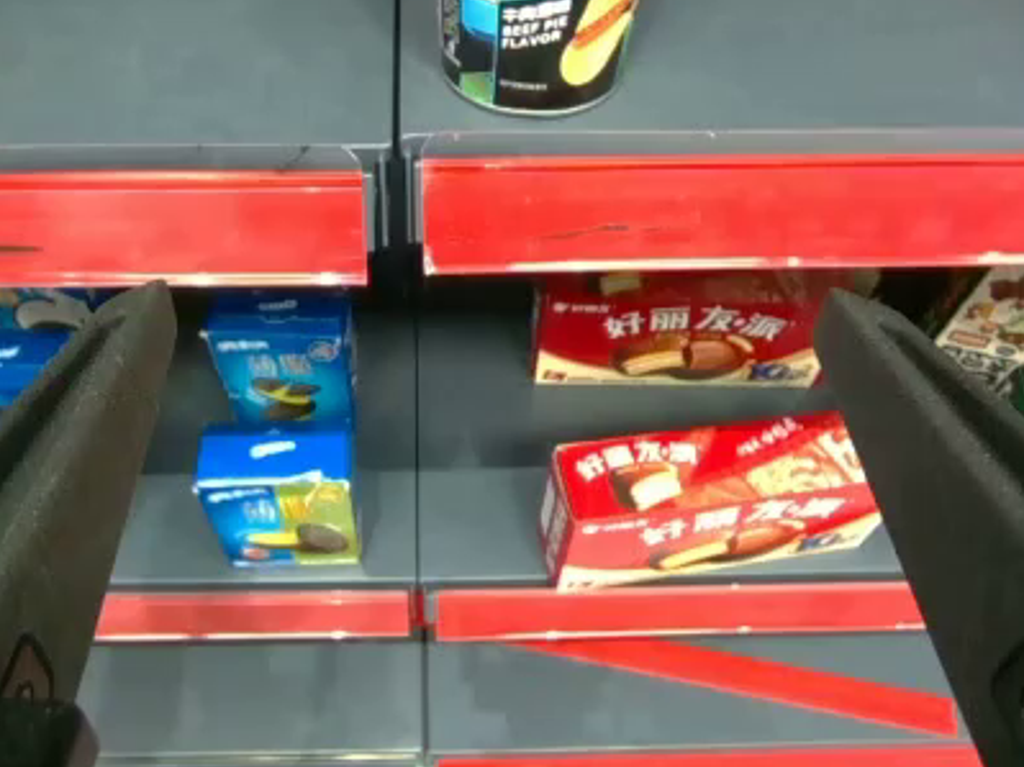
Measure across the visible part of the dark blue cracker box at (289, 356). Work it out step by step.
Actual size ≈ 9.9 cm
Endpoints: (214, 356), (352, 356)
Apparent size = 352 - 214 = 138 px
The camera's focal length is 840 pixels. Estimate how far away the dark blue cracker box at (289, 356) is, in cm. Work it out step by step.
Distance from the camera = focal length * actual size / apparent size = 840 * 9.9 / 138 = 60.3 cm
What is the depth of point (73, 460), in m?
0.09
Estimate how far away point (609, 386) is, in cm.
72.6
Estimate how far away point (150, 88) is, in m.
0.31
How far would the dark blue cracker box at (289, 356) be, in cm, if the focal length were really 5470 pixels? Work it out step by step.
Distance from the camera = focal length * actual size / apparent size = 5470 * 9.9 / 138 = 392.4 cm
